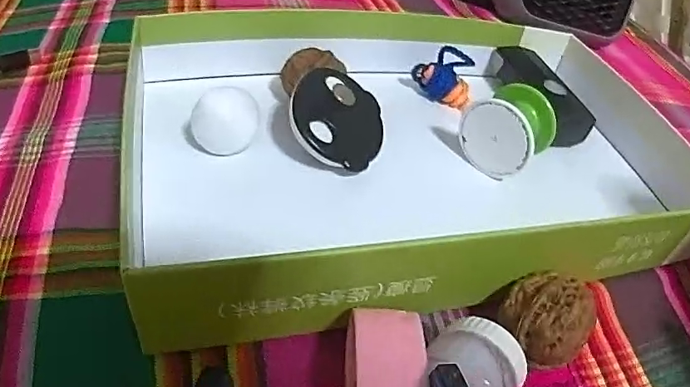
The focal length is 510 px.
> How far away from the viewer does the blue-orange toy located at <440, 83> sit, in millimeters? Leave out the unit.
230
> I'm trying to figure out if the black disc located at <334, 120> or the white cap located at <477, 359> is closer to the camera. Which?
white cap
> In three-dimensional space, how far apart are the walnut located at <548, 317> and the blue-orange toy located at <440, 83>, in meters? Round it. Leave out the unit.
0.14
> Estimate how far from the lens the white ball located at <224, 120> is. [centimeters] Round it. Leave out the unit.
18
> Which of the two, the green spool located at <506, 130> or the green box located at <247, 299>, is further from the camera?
green spool
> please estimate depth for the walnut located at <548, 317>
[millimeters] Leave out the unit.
133
